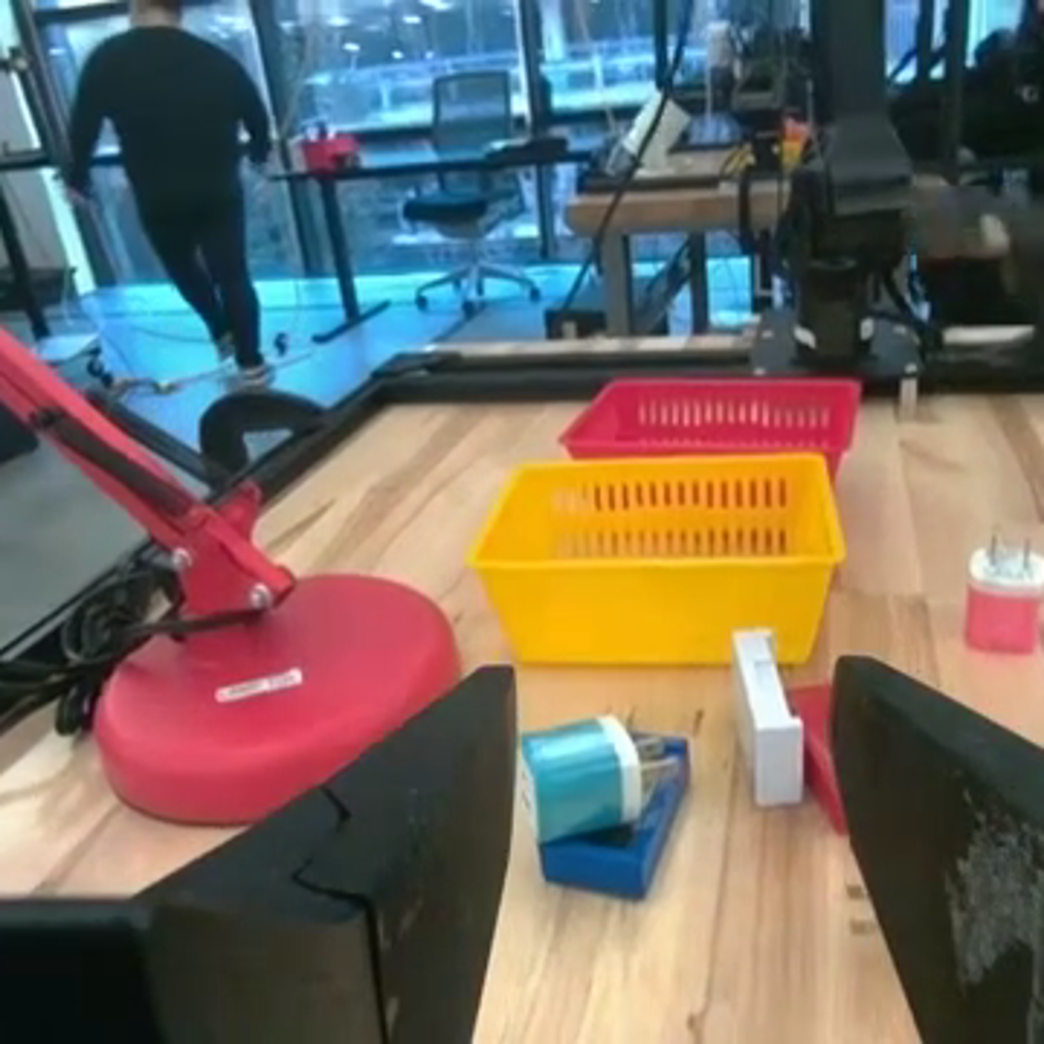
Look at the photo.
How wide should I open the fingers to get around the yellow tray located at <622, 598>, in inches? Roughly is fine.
Around 6 in across.
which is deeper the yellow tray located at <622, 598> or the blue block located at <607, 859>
The yellow tray is the farther one.
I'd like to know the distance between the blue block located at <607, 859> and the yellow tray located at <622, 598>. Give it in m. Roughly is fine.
Just about 0.12 m.
